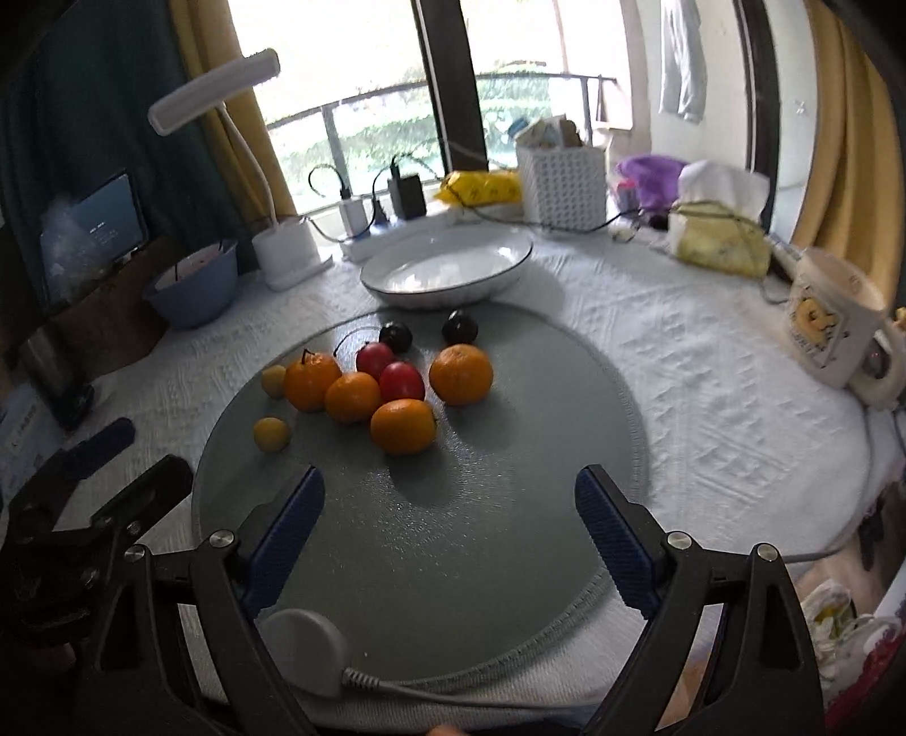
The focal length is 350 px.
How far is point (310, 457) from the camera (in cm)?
20.9
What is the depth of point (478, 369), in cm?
20.8
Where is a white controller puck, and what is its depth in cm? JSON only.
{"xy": [303, 651], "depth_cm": 10.9}
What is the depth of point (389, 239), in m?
0.462
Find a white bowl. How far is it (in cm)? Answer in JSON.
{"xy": [448, 272], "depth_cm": 35.8}
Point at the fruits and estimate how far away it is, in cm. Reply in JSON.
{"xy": [385, 385], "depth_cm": 21.7}
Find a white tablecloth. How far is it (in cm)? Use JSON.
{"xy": [708, 397], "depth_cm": 18.5}
